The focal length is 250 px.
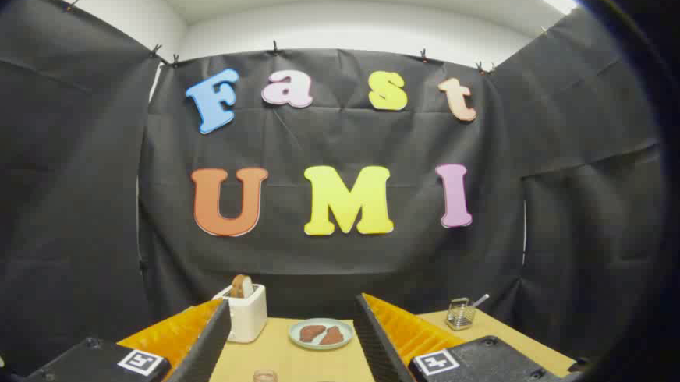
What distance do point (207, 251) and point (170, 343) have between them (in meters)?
0.927

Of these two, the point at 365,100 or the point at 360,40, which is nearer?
the point at 365,100

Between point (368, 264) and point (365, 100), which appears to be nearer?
point (368, 264)

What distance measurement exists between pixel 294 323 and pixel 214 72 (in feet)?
4.501

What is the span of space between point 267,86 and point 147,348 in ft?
3.933

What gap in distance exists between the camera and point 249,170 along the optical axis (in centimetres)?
95.3

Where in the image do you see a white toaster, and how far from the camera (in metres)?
(245, 311), 0.584 metres

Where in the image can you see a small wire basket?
(461, 313)

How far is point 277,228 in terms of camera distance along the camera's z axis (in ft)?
3.026

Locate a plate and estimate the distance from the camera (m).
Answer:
[320,334], 0.682 m

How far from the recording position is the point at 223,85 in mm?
1008

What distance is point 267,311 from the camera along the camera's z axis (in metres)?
0.850

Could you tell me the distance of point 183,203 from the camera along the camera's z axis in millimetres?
876

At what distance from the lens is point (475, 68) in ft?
3.852

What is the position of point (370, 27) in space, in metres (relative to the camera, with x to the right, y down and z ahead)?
(0.293, -1.323, 1.407)

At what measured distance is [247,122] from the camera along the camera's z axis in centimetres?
99.7

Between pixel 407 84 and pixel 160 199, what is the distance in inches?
50.96

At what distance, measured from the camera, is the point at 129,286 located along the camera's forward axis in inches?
26.64

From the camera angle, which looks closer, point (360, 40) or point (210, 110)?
point (210, 110)

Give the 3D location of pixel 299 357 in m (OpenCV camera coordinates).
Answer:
(-0.086, 0.530, 0.542)
